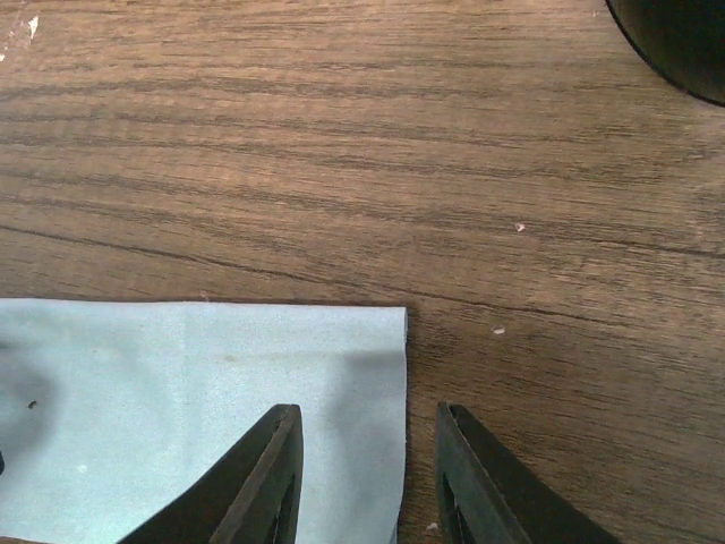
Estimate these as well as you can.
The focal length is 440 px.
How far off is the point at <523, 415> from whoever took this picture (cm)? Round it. About 10 centimeters
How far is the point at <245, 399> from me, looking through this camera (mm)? About 121 millimeters
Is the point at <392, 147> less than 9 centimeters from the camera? No
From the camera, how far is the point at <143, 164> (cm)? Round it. About 15 centimeters
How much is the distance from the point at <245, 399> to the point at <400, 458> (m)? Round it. About 0.04 meters
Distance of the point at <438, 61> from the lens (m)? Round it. About 0.13 meters
